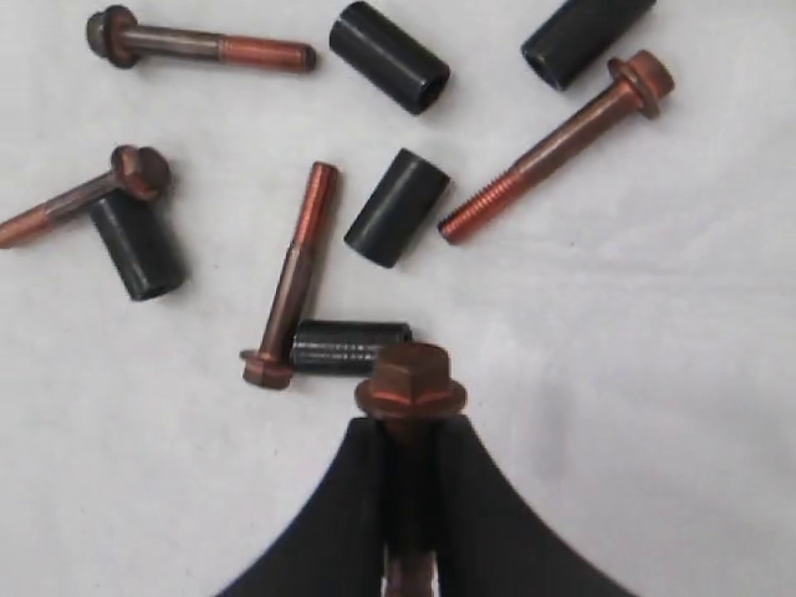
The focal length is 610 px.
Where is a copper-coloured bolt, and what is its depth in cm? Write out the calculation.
Location: (269, 370)
Edges: (261, 387), (313, 164)
Apparent size = sqrt((313 - 261)^2 + (387 - 164)^2) = 229 px
Real size: about 7.3 cm
Distance = focal length * real size / apparent size = 610 * 7.3 / 229 = 19.4 cm
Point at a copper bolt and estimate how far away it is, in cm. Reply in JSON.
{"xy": [642, 83], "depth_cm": 17.1}
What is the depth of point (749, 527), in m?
0.177
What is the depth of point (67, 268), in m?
0.228
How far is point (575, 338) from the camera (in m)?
0.187
